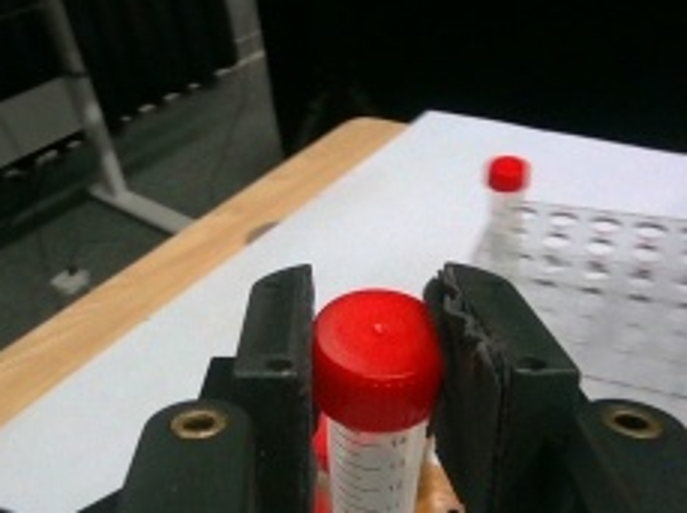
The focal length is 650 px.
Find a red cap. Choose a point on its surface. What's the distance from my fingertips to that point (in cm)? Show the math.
Where the fingertips would meet: at (370, 344), depth ~ 11.4 cm
Red cap: at (379, 361), depth ~ 8.8 cm
Ahead = object depth - fingertip depth = 8.8 - 11.4 = -2.6 cm
Right of the fingertips ~ -0.1 cm
Down from the fingertips ~ 0.1 cm
Total distance = sqrt(ahead**2 + right**2 + down**2) = sqrt((-2.6)**2 + (-0.1)**2 + 0.1**2) = 2.6 cm
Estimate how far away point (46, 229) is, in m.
1.88
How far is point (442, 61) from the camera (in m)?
1.35
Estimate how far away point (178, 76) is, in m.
2.51
